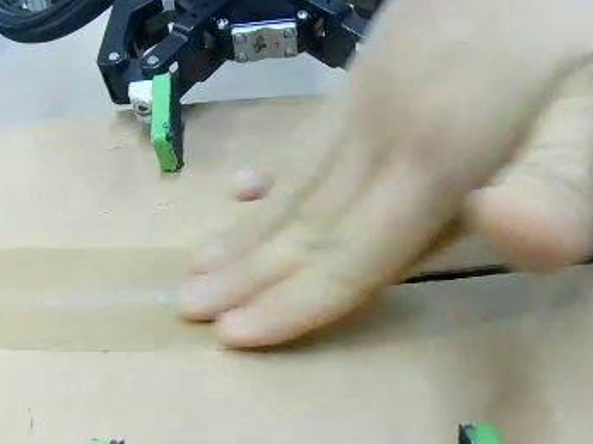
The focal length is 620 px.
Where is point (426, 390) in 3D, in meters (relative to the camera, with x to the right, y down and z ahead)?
(0.035, 0.044, 0.159)

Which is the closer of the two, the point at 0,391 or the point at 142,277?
the point at 0,391

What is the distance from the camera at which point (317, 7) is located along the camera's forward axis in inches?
11.19

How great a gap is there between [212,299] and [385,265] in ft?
0.188

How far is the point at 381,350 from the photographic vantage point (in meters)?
0.184

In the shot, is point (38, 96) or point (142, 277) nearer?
point (142, 277)

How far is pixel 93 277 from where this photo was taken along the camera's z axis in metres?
0.215

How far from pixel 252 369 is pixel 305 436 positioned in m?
0.033

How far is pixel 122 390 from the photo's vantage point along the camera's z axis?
16.0 cm

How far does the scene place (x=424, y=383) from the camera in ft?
0.530

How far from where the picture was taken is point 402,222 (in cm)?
16.1

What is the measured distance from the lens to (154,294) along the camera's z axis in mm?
207

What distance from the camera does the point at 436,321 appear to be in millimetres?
193

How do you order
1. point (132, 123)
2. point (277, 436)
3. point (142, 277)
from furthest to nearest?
point (132, 123) > point (142, 277) > point (277, 436)

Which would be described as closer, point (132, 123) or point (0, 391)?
point (0, 391)

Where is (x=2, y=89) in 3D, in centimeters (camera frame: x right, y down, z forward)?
(-28.5, -13.4, 55.1)

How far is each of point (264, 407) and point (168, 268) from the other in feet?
0.255

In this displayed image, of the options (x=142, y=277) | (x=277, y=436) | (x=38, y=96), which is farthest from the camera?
(x=38, y=96)

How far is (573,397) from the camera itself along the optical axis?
0.154 meters

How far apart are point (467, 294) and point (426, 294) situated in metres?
0.014

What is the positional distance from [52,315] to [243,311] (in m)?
0.070

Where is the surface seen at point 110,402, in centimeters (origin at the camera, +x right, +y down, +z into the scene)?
(-5.0, 4.8, 15.7)

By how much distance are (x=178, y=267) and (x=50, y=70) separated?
440 mm
